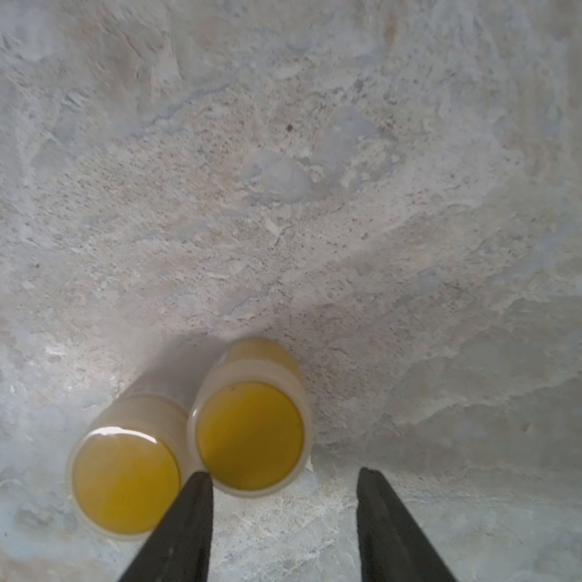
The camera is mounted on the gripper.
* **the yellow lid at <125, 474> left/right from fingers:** left: 4 cm
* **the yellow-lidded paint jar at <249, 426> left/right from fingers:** left: 1 cm
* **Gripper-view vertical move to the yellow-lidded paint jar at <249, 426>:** up
